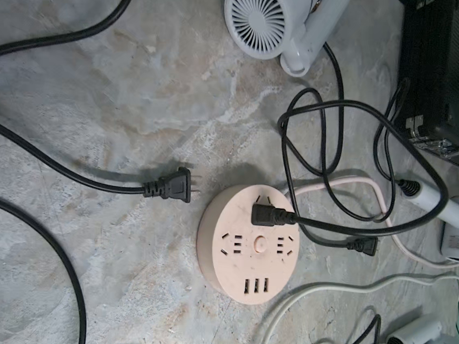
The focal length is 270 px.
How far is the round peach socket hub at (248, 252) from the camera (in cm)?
23.8
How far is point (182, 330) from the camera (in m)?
0.256
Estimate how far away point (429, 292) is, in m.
0.515
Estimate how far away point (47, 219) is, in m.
0.197
